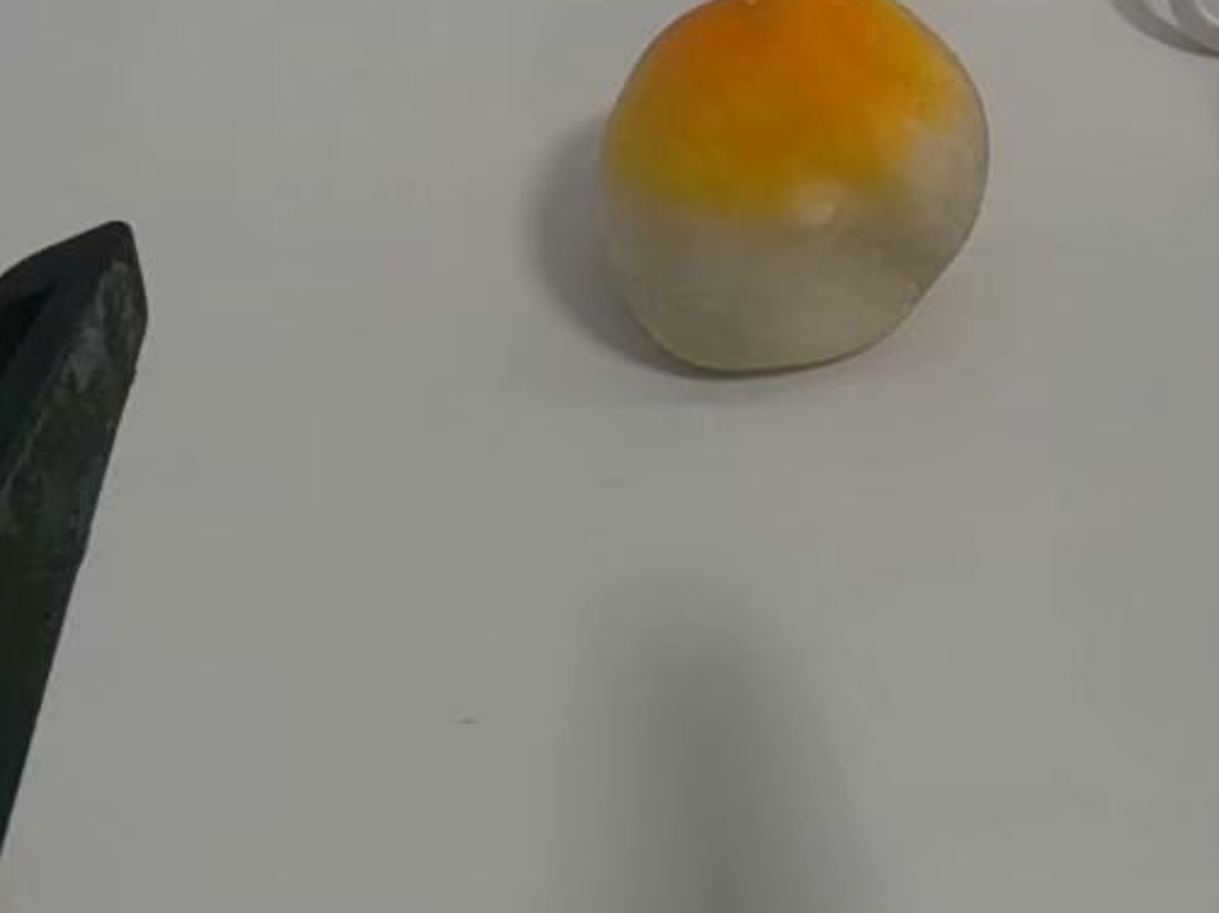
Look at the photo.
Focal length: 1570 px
From this photo, how wide is the orange-topped bun? Tell me briefly. Answer: Close to 5.4 centimetres.
